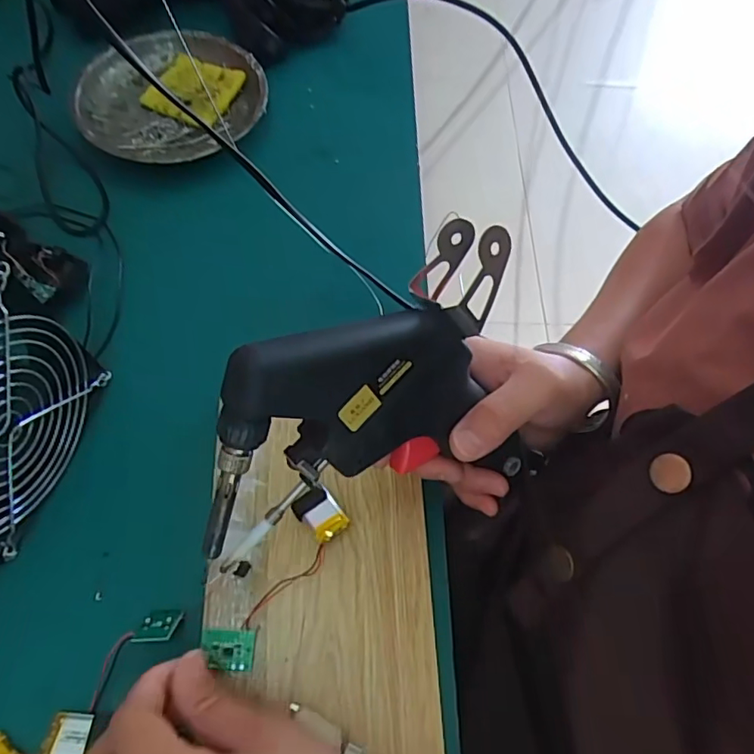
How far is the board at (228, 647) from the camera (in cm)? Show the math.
Endpoints: (201, 647), (255, 647)
Physical size ≈ 2.7 cm
Size in the image = 255 - 201 = 54 px
Focal length ≈ 560 px
Depth = focal length · physical size / size in the image = 560 · 2.7 / 54 = 28.0 cm
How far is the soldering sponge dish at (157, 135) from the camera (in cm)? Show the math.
Endpoints: (73, 96), (268, 96)
Physical size ≈ 15.5 cm
Size in the image = 268 - 73 = 195 px
Depth = focal length · physical size / size in the image = 560 · 15.5 / 195 = 44.5 cm
